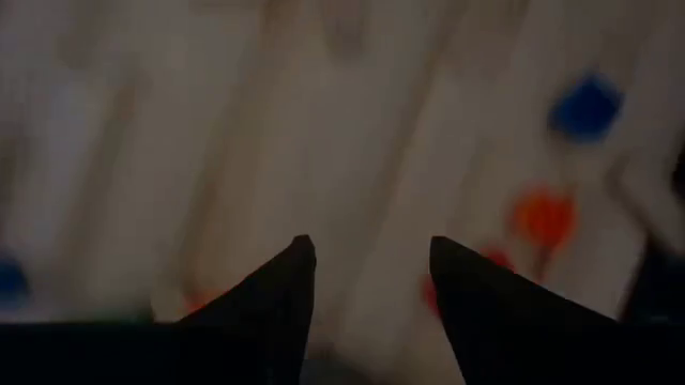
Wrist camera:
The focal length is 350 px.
What distance is the spot at pixel 307,156 from the camera at (centimeters)? Leave out the unit.
Answer:
26.3
The spot at pixel 594,55 is further than the spot at pixel 289,345 by how much (centimeters)? Leave out the unit.
Answer:
18.7
So how far away from us is the spot at pixel 321,24 in this picture (centimeters)? Leave out the unit.
Answer:
26.2
In the actual world, the spot at pixel 404,78 is how far from the spot at pixel 594,55 (centimeters)? Leave out the unit.
Answer:
14.7
distance from the spot at pixel 321,24 to the spot at pixel 554,137 (centimeters)? Leave out the unit.
Answer:
19.8
distance camera the spot at pixel 554,137
Give it in centimeters. Leave out the unit.
Answer:
26.2
